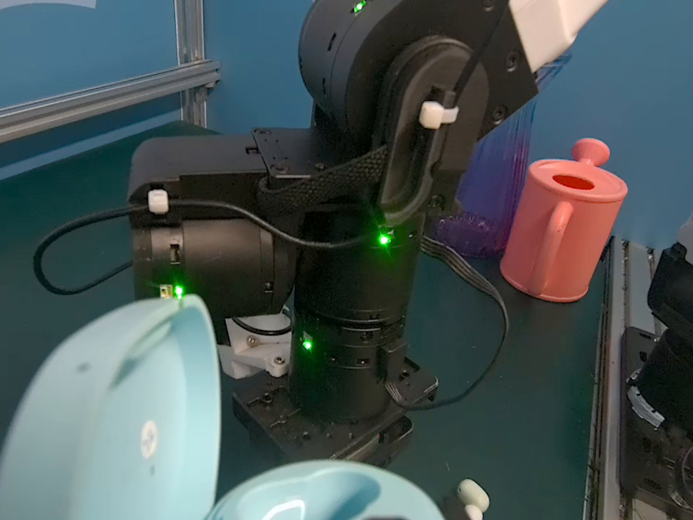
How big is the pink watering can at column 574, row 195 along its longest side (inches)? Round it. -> 8 inches
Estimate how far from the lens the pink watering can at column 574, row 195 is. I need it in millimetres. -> 466 millimetres
